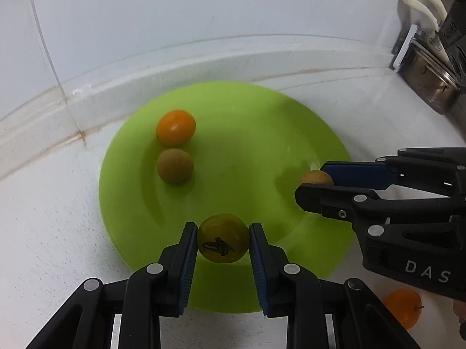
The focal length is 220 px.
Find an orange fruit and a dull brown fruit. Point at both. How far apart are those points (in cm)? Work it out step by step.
Orange fruit: pixel (176, 127), depth ≈ 17.3 cm
Dull brown fruit: pixel (175, 166), depth ≈ 15.6 cm
Offset across the image ≈ 3.3 cm
Depth offset = 17.3 - 15.6 = 1.7 cm
Distance = √(offset across the image² + depth offset²) = √(3.3² + 1.7²) = 3.7 cm
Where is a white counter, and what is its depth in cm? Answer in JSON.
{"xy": [50, 234], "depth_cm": 13.8}
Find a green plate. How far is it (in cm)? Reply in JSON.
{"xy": [260, 118], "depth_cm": 21.3}
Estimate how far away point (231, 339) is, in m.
0.113
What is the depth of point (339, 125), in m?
0.235
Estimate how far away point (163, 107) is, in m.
0.199
